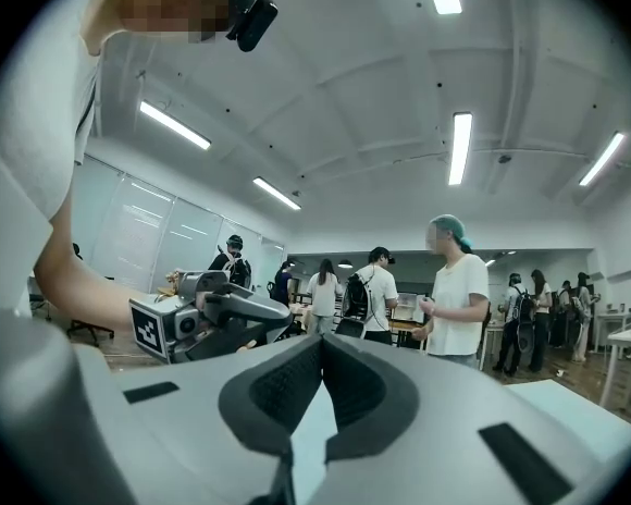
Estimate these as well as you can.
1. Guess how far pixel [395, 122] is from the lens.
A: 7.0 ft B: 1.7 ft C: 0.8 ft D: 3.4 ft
A
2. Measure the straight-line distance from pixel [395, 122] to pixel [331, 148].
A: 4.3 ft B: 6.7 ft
A
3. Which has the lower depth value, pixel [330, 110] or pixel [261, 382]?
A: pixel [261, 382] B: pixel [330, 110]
A
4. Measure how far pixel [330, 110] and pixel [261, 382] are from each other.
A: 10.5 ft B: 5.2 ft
A
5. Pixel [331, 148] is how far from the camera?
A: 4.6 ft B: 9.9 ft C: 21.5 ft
B
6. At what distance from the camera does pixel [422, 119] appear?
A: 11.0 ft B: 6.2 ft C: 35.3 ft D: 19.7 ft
B
